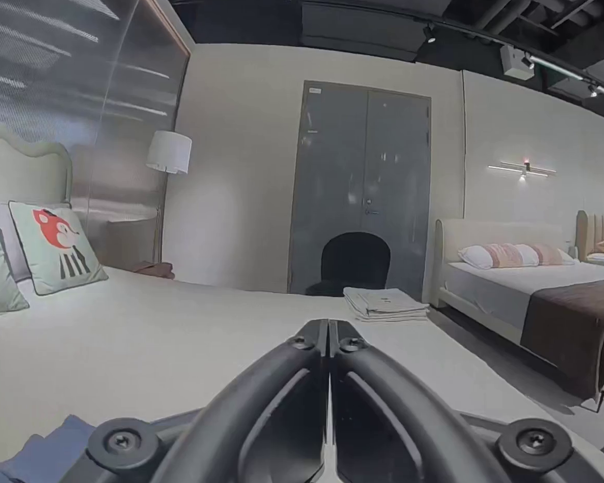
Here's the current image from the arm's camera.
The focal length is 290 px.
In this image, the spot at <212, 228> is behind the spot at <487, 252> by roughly 0.5 m.
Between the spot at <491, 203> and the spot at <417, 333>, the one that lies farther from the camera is the spot at <491, 203>.
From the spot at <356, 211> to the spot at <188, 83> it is 2.4 m.
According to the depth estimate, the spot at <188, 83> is 2.8 m from the camera.
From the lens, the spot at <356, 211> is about 3.0 m away.
